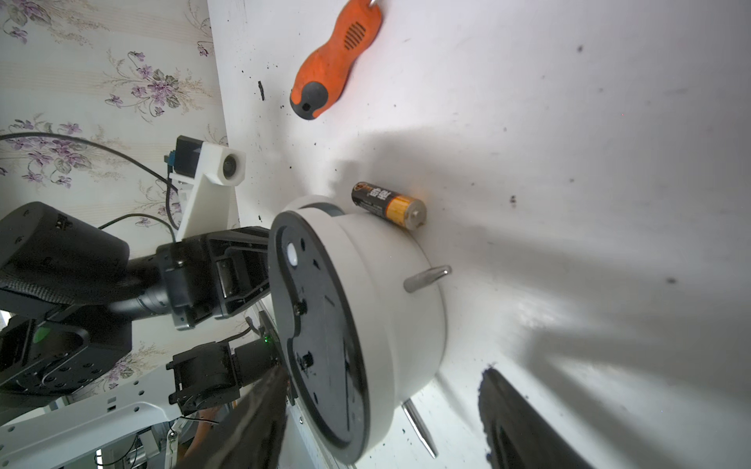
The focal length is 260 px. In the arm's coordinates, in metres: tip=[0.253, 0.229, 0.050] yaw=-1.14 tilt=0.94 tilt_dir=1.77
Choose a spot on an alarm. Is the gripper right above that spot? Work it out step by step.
Alarm: at (357, 325)
Where the gripper would land: (460, 332)
Offset right in the picture ≈ -0.012 m
Offset up in the picture ≈ 0.017 m
Picture right, in the arm's axes = (cos(yaw), sin(yaw)) = (cos(-1.14), sin(-1.14)) = (0.418, -0.909)
Picture up, in the arm's axes = (-sin(yaw), cos(yaw)) = (0.909, 0.418)
Move = offset right × picture right + offset up × picture up = -0.012 × (0.418, -0.909) + 0.017 × (0.909, 0.418) = (0.010, 0.018) m
Target = tip + move = (0.253, 0.229) + (0.010, 0.018) = (0.263, 0.247) m
Distance to move = √(0.010² + 0.018²) = 0.021 m
Lined up (within 0.02 m)? 0.021 ≥ 0.02, so no
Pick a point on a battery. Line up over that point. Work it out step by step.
Battery: at (388, 205)
Where the gripper would land: (460, 332)
Offset right in the picture ≈ -0.039 m
Offset up in the picture ≈ 0.052 m
Picture right, in the arm's axes = (cos(yaw), sin(yaw)) = (cos(-1.14), sin(-1.14)) = (0.418, -0.909)
Picture up, in the arm's axes = (-sin(yaw), cos(yaw)) = (0.909, 0.418)
Move = offset right × picture right + offset up × picture up = -0.039 × (0.418, -0.909) + 0.052 × (0.909, 0.418) = (0.031, 0.057) m
Target = tip + move = (0.253, 0.229) + (0.031, 0.057) = (0.284, 0.286) m
Distance to move = √(0.031² + 0.057²) = 0.065 m
Lined up to begin with (within 0.02 m)? 0.065 ≥ 0.02, so no
